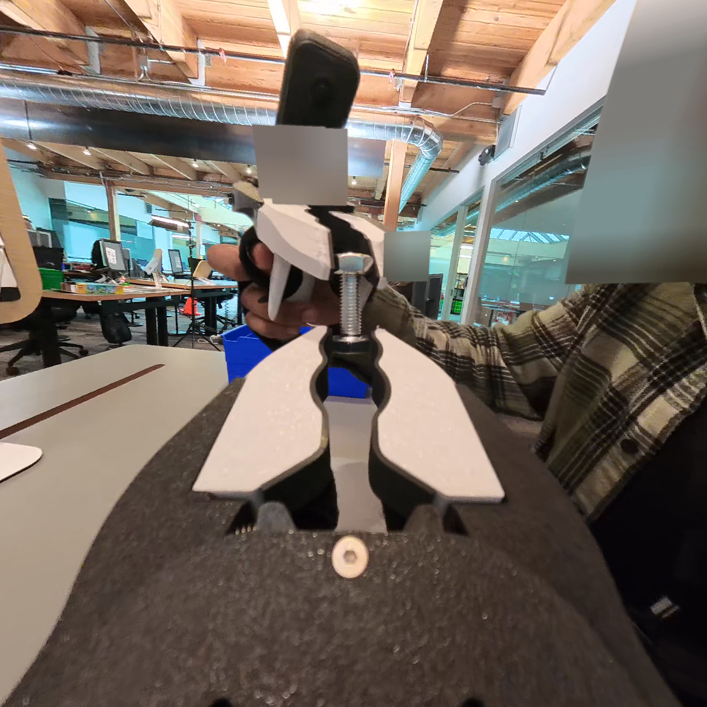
From the camera's point of view, which is nearer: the spot at pixel <88, 378> or the spot at pixel <343, 218>?
A) the spot at pixel <343, 218>
B) the spot at pixel <88, 378>
Answer: A) the spot at pixel <343, 218>
Out of the spot at pixel <508, 444> and the spot at pixel <271, 38>, which is closer in?
A) the spot at pixel <271, 38>
B) the spot at pixel <508, 444>
Answer: B) the spot at pixel <508, 444>
what is distance of the spot at pixel <556, 206> to the camera
A) 10.3 ft
B) 5.4 ft
Answer: A) 10.3 ft
what depth is the spot at pixel <345, 12> at
A) 9.1 ft
B) 16.8 ft
Answer: A) 9.1 ft
Find the distance between the spot at pixel <399, 86> and the camera.
A) 11.0 ft
B) 5.3 ft
C) 2.5 ft
D) 23.1 ft
Answer: A) 11.0 ft
